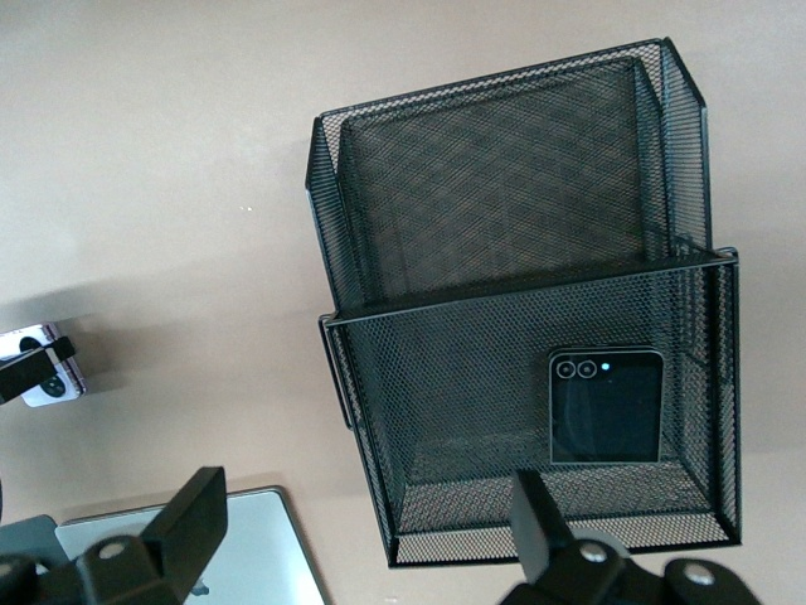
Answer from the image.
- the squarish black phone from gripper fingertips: 21 cm
